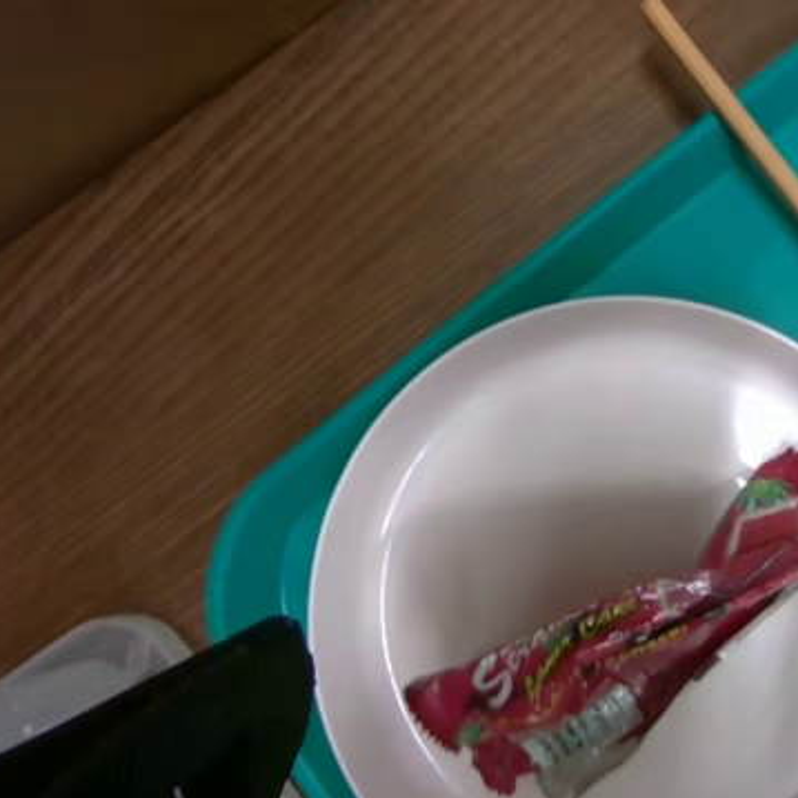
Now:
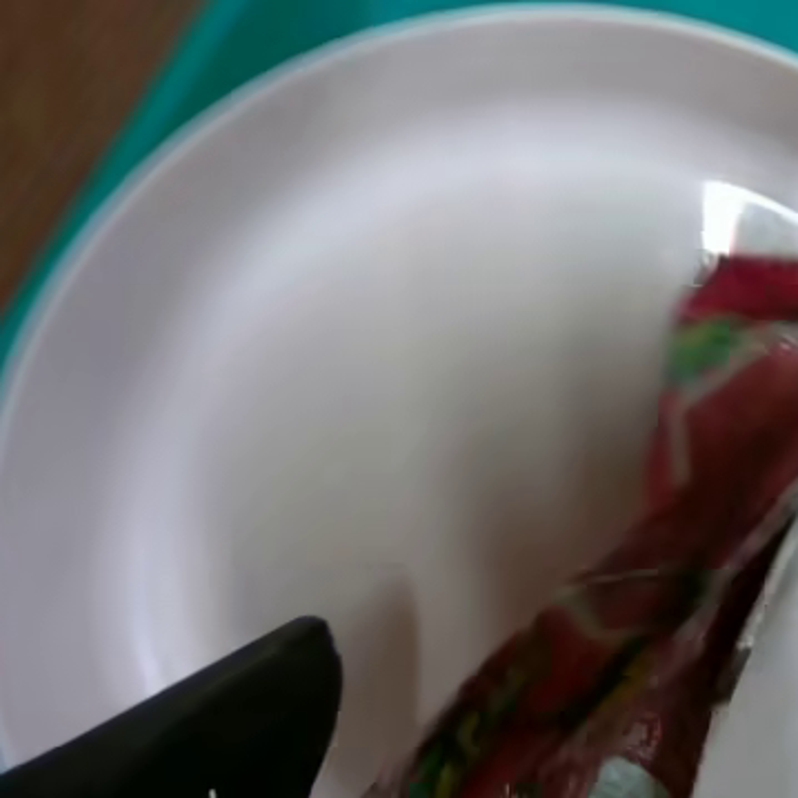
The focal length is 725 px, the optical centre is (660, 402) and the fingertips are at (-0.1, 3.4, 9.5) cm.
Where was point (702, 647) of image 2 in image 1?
[698, 645]
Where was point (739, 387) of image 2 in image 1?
[774, 520]
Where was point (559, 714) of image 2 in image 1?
[630, 637]
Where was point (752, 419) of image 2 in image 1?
[777, 538]
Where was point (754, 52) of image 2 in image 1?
out of view
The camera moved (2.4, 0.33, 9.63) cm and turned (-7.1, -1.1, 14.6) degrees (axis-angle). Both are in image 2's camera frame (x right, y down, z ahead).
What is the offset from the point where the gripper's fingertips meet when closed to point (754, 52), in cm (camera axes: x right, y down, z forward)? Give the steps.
Match in image 1: out of view, so can't triangulate
Depth ≈ 11.0 cm
Right of the camera = (x − centre x) × depth ÷ focal length = (754 − 660) × 11.0 ÷ 725 = 1.4 cm
Down from the camera = (y − centre y) × depth ÷ focal length = (52 − 402) × 11.0 ÷ 725 = -5.3 cm
Offset = (right, down, depth) − fingertips = (1.4, -5.3, 11.0) − (-0.1, 3.4, 9.5) = (1.5, -8.7, 1.5) cm
Between the fingers? no
